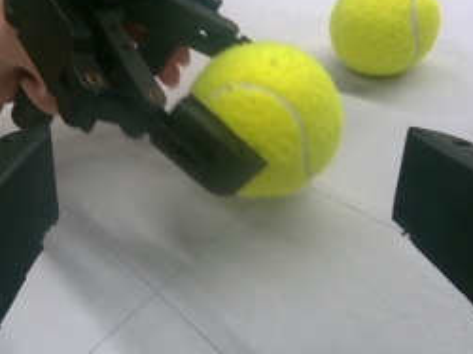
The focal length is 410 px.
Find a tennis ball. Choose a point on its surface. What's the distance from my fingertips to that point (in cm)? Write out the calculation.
Where the fingertips would meet: at (219, 150), depth ~ 11.2 cm
Tennis ball: at (263, 86), depth ~ 15.7 cm
Forward = object depth - fingertip depth = 15.7 - 11.2 = 4.5 cm
Right of the fingertips ~ 2.1 cm
Down from the fingertips ~ -2.2 cm
Total distance = sqrt(forward**2 + right**2 + down**2) = sqrt(4.5**2 + 2.1**2 + (-2.2)**2) = 5.4 cm
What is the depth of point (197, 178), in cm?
14.6
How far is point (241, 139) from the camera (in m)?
0.144
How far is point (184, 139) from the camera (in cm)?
14.2
